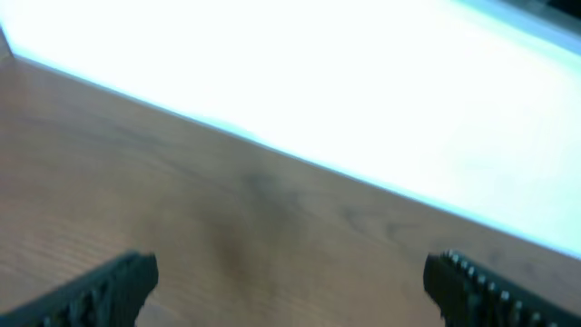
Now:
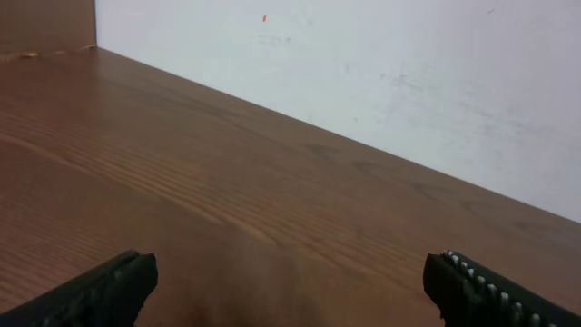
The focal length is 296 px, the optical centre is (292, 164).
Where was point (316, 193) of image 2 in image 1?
[239, 247]
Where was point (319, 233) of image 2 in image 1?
[232, 300]
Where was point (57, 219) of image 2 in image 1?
out of view
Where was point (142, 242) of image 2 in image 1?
out of view
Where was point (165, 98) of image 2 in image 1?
[95, 133]
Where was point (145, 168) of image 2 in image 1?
[71, 250]
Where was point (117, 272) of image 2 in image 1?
on the gripper
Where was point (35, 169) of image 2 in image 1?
out of view
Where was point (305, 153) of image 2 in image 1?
[238, 191]
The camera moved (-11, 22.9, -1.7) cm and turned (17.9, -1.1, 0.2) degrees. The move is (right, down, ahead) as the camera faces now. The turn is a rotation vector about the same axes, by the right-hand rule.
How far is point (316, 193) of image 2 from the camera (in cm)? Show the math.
Same point in image 1: (239, 247)
Lens distortion: small
With the camera's turn undone = (239, 247) rotated by (-17.9, 1.1, -0.2) degrees = (238, 360)
Disparity in y = 360 − 193 = 167 px
Pixels from centre = 360 − 164 = 196 px
Depth = (focal length × move down − pixels from centre × move ahead) / disparity = (296 × 22.9 − 196 × (-1.7)) / 167 = (6778.4 − (-333.2)) / 167 = 7111.6 / 167 = 42.6 cm
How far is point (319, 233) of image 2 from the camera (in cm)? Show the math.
Same point in image 1: (232, 300)
Lens distortion: small
With the camera's turn undone = (232, 300) rotated by (-17.9, 1.1, -0.2) degrees = (225, 435)
Disparity in y = 435 − 233 = 202 px
Pixels from centre = 435 − 164 = 271 px
Depth = (focal length × move down − pixels from centre × move ahead) / disparity = (296 × 22.9 − 271 × (-1.7)) / 202 = (6778.4 − (-460.7)) / 202 = 7239.1 / 202 = 35.8 cm
